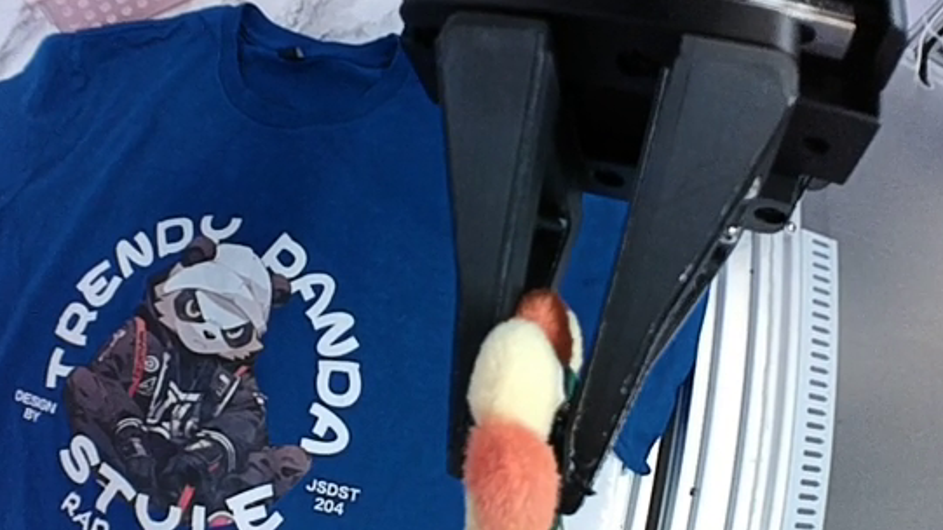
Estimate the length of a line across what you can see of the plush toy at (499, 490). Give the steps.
True size ~ 1.2 cm
Edge pixels: (466, 485), (557, 499)
Size in pixels = sqrt((557 - 466)**2 + (499 - 485)**2) = 92 px
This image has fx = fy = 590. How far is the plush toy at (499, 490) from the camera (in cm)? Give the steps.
Distance from the camera = focal length * true size / size in pixels = 590 * 1.2 / 92 = 7.7 cm
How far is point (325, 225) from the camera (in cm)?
38.0
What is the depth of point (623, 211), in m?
0.407
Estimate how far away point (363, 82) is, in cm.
41.6
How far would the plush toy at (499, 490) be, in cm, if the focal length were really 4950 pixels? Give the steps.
Distance from the camera = focal length * true size / size in pixels = 4950 * 1.2 / 92 = 64.6 cm
